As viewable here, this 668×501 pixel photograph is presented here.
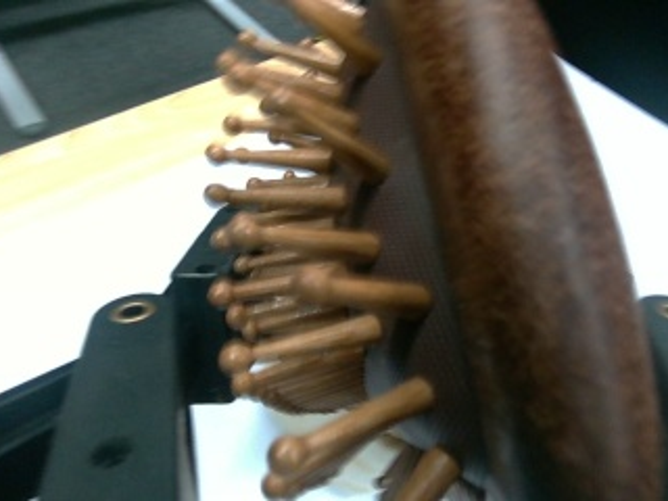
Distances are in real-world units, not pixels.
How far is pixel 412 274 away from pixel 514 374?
0.073ft

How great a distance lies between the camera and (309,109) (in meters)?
0.080

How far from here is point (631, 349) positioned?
49 millimetres

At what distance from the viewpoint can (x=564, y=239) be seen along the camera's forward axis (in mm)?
50

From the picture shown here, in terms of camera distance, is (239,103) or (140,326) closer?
(140,326)

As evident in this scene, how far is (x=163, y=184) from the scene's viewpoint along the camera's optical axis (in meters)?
0.326

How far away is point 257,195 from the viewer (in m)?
0.091

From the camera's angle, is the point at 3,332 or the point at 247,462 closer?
the point at 247,462

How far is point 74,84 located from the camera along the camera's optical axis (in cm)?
131.8

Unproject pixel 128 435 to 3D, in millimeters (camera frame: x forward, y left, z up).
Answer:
(57, 26, -23)

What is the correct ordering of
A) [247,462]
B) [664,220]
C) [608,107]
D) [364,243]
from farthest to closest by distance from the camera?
[608,107]
[664,220]
[247,462]
[364,243]

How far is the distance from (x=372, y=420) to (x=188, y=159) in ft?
1.031

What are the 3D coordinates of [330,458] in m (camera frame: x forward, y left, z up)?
(0.067, 0.000, -0.031)

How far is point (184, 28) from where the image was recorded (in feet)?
5.109

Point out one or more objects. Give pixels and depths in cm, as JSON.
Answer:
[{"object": "brush", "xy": [508, 259], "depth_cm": 5.2}]

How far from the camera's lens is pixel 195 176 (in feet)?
1.096

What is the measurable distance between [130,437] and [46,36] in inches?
69.14

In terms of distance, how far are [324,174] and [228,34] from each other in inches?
66.60
